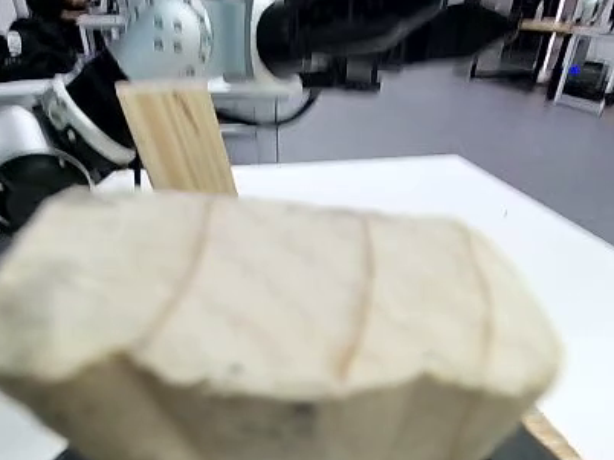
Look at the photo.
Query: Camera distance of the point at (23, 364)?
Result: about 37 mm
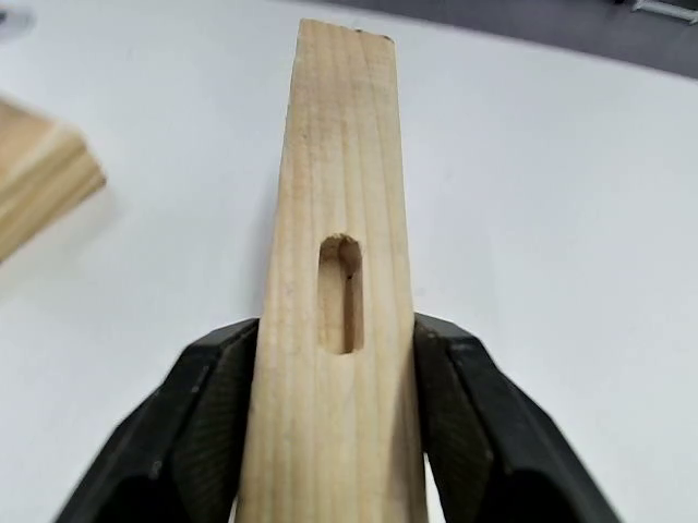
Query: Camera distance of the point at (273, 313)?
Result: about 82 mm
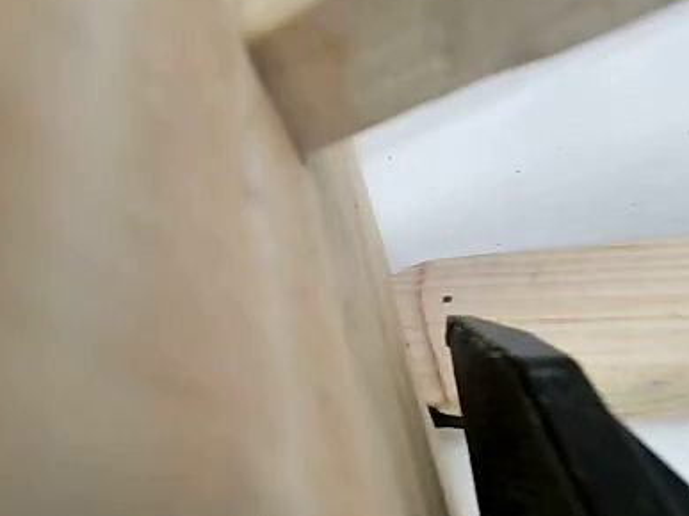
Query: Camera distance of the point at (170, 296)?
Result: about 59 mm
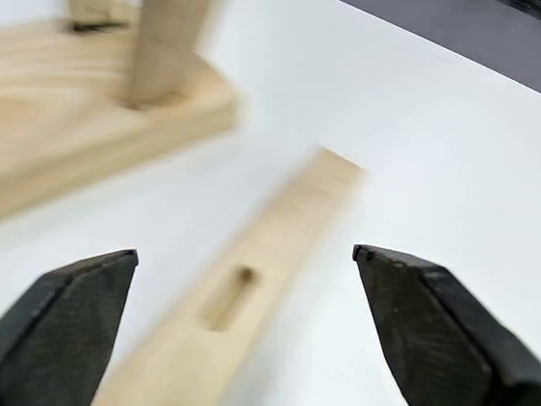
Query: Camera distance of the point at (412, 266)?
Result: about 70 mm
